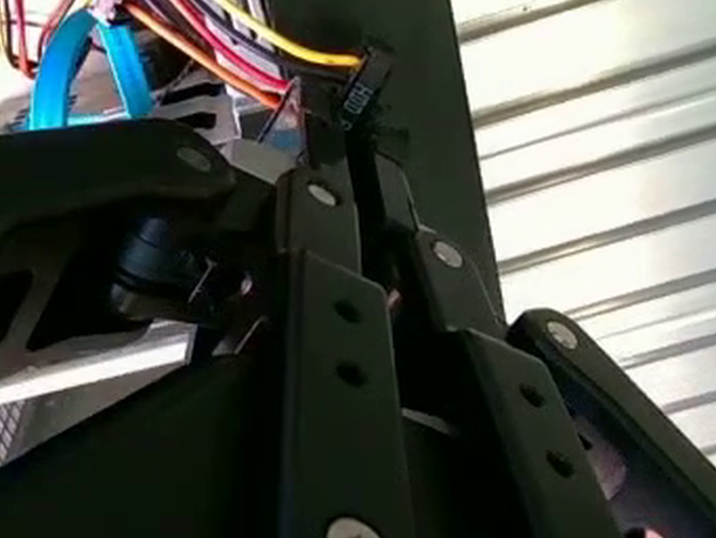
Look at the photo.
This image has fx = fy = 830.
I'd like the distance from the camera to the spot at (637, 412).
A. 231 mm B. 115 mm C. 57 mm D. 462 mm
B.
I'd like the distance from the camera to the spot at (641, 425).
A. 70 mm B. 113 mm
B.
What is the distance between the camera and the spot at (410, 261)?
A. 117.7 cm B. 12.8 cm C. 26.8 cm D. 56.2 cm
B.
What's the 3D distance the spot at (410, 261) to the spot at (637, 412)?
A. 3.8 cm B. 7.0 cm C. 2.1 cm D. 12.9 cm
A.
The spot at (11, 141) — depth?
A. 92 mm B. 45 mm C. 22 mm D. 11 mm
A.
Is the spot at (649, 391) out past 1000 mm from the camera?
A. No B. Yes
A.
